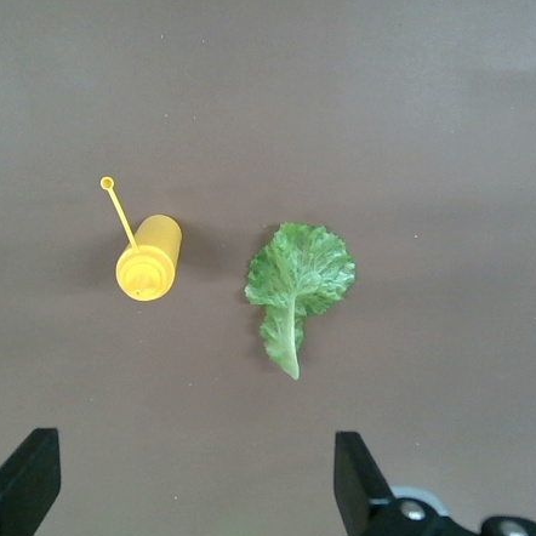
Prompt: If the lettuce were removed, would the number of items to the right of the gripper, from the camera's view, go down?
Response: yes

Prompt: Would the test x > width / 2 evaluate to true for the yellow squeeze bottle located at x=147, y=263?
Response: no

Prompt: Putting the yellow squeeze bottle located at x=147, y=263 and the lettuce in a lunchbox without changing their sideways order in the image, on which side does the lettuce end up: right or left?
Response: right

